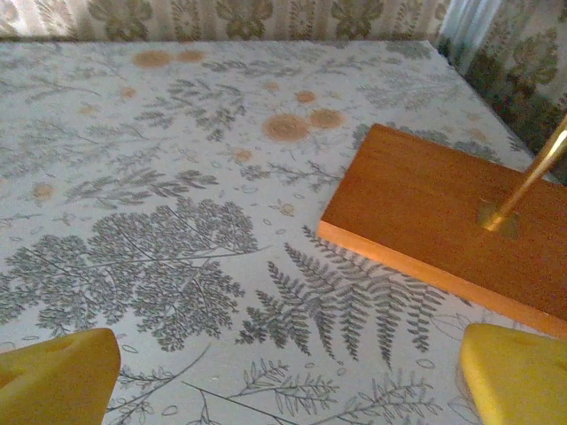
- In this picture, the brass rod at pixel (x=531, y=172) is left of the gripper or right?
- right
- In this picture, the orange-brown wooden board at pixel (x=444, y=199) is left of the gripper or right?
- right
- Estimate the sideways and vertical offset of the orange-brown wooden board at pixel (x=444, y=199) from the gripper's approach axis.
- right 4.4 inches / down 1.0 inches
